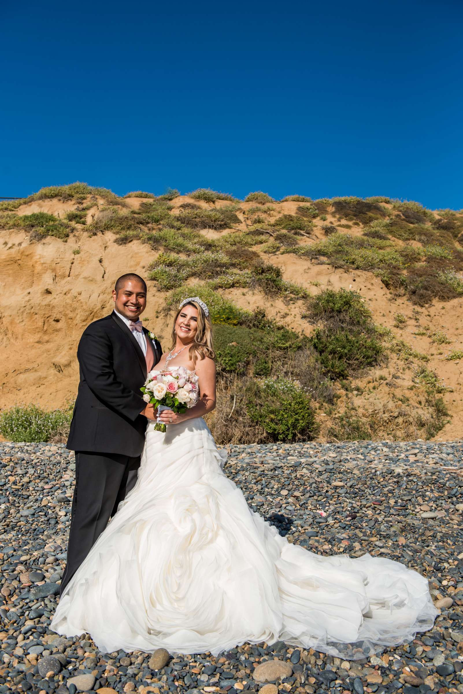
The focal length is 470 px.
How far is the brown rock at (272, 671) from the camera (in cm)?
291.2
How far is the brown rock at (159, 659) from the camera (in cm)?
298.4
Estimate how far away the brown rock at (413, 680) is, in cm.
283.0
